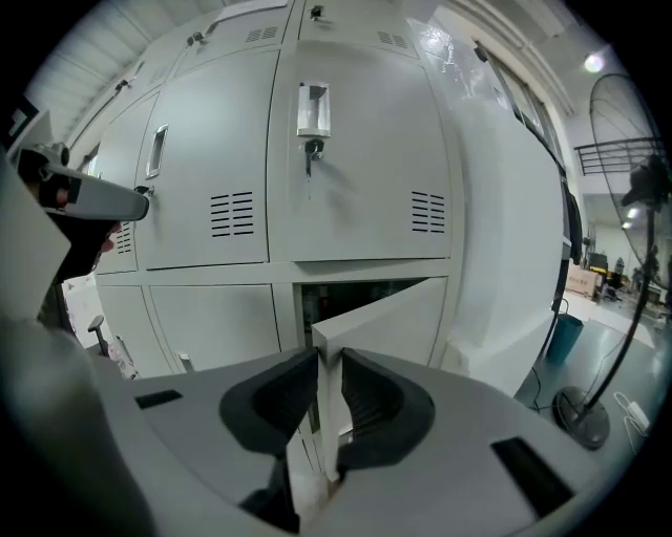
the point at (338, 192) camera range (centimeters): 18.6
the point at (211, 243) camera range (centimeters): 19.5
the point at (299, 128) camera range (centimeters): 16.0
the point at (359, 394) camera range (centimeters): 8.4
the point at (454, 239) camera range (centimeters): 22.7
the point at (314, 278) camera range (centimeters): 21.8
